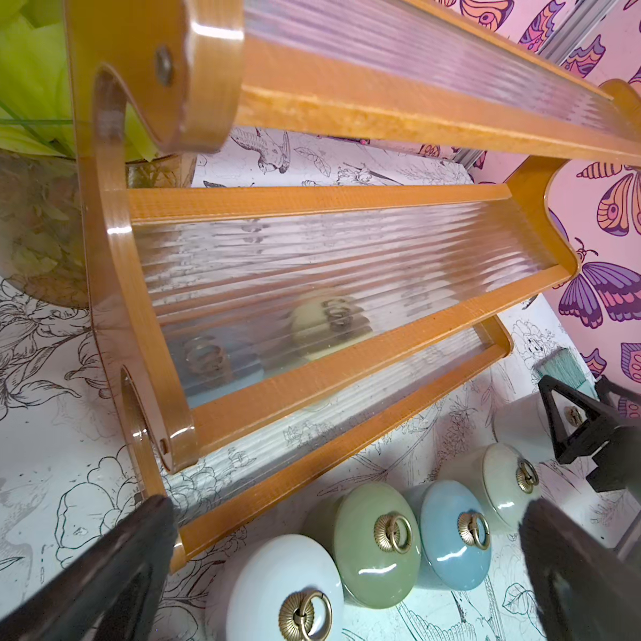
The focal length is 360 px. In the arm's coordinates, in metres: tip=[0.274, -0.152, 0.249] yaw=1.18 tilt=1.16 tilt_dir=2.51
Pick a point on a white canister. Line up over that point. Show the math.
White canister: at (277, 588)
Where the gripper would land: (198, 567)
Error right in the picture ≈ 0.035 m
Error up in the picture ≈ -0.012 m
Picture right, in the arm's axes = (cos(yaw), sin(yaw)) = (cos(1.18), sin(1.18)) = (0.381, 0.925)
Picture up, in the arm's axes = (-sin(yaw), cos(yaw)) = (-0.925, 0.381)
Move = error right × picture right + error up × picture up = 0.035 × (0.381, 0.925) + (-0.012) × (-0.925, 0.381) = (0.024, 0.028) m
New position = tip + move = (0.274, -0.152) + (0.024, 0.028) = (0.298, -0.124) m
Length of the move = √(0.024² + 0.028²) = 0.037 m
Already lined up (within 0.02 m)? 0.037 ≥ 0.02, so no
